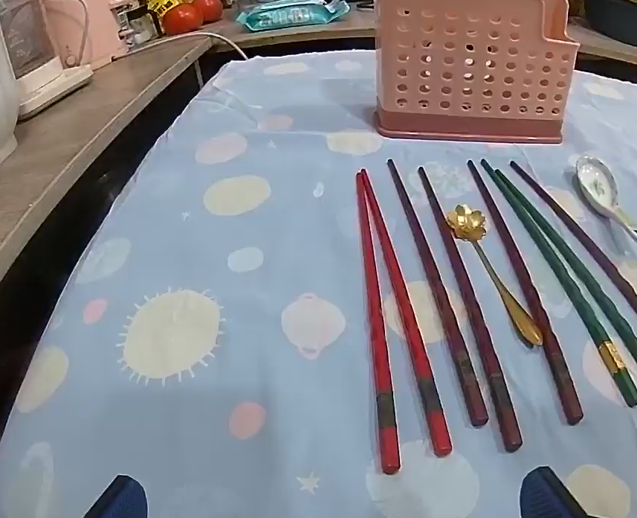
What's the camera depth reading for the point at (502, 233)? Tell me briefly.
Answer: Close to 291 millimeters.
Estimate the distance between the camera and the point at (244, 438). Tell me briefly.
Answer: Around 199 millimeters.
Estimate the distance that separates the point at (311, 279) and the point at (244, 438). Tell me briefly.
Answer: roughly 108 millimeters
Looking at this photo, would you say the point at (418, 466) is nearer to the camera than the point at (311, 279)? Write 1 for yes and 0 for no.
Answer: 1
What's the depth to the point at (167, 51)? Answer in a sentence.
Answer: I'd say 641 millimeters.
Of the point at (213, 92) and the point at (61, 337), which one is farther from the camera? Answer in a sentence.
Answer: The farther one is the point at (213, 92).
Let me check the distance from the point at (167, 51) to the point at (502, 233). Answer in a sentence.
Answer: I get 589 millimeters.
